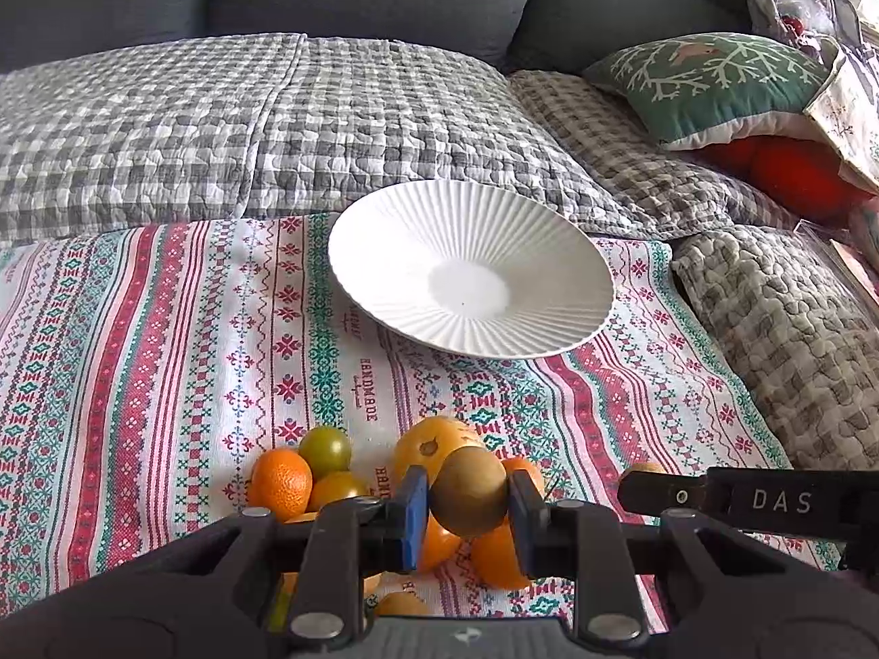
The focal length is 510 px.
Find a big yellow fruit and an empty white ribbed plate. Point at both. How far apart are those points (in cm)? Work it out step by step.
Big yellow fruit: pixel (433, 442), depth ~ 25.3 cm
Empty white ribbed plate: pixel (415, 239), depth ~ 39.5 cm
Gap across the image ~ 14.1 cm
Depth gap = 39.5 - 25.3 = 14.2 cm
Straight-line distance = sqrt(gap across the image**2 + depth gap**2) = sqrt(14.1**2 + 14.2**2) = 20.0 cm
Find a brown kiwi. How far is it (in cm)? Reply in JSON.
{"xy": [470, 494], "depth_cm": 13.4}
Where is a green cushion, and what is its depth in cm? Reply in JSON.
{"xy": [712, 83], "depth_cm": 48.7}
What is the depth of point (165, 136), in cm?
35.9
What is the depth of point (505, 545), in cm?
22.9
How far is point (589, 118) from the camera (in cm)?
65.0
